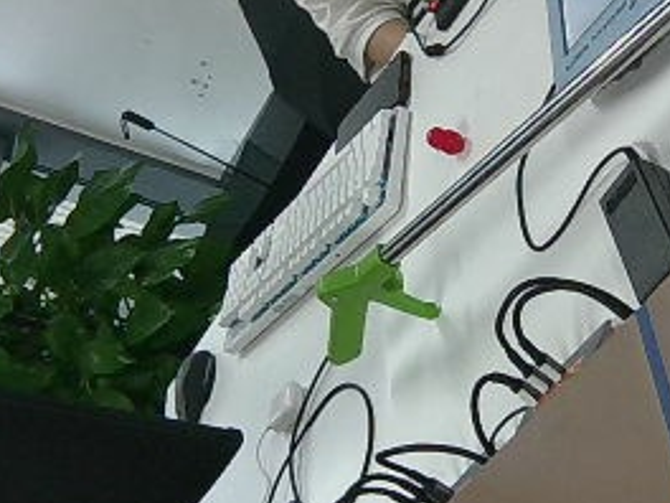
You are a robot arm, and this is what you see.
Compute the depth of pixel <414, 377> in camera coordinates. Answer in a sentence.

The z-distance from the camera to pixel <414, 377> is 1056 millimeters.

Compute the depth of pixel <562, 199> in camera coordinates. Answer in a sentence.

The z-distance from the camera to pixel <562, 199> is 915 millimeters.

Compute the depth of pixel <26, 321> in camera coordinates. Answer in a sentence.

The z-distance from the camera to pixel <26, 321> is 3012 millimeters.

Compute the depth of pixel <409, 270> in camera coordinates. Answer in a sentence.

The z-distance from the camera to pixel <409, 270> is 1139 millimeters.

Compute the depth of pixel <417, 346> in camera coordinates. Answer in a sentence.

The z-distance from the camera to pixel <417, 346> is 1076 millimeters.

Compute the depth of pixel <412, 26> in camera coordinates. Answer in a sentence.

The z-distance from the camera to pixel <412, 26> is 1303 millimeters.

